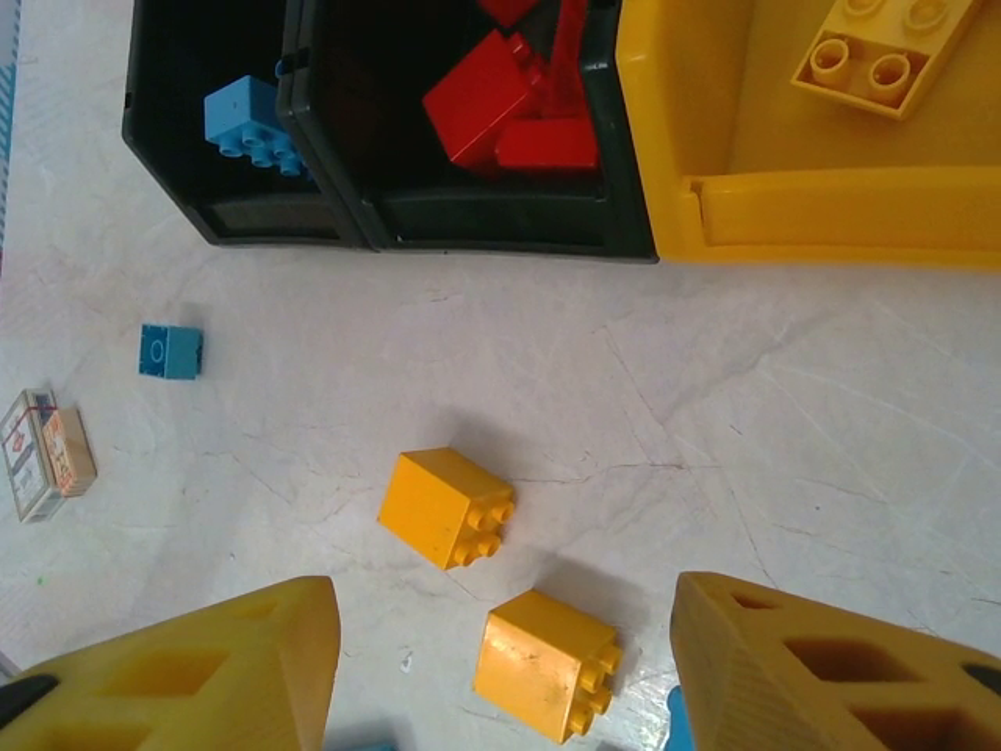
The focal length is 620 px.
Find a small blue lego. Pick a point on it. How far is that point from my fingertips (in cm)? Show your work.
Where the fingertips would meet: at (503, 609), depth ≈ 9.3 cm
Small blue lego: at (169, 352), depth ≈ 35.8 cm
Ahead = object depth − fingertip depth = 35.8 − 9.3 = 26.5 cm
Right of the fingertips ≈ -19.1 cm
Down from the fingertips ≈ -5.0 cm
Total distance = √(ahead² + right² + down²) = √(26.5² + (-19.1)² + (-5.0)²) = 33.0 cm
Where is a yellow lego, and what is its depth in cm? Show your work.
Location: (548, 665)
Edge pixels: (483, 634), (611, 698)
Span in pixels = √((611 − 483)² + (698 − 634)²) = 143 px
Real span ≈ 5.1 cm
Distance = focal length × real span ÷ span in pixels = 620 × 5.1 ÷ 143 = 22.1 cm
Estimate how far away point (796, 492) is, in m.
0.195
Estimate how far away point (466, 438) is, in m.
0.266
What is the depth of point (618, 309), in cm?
22.9
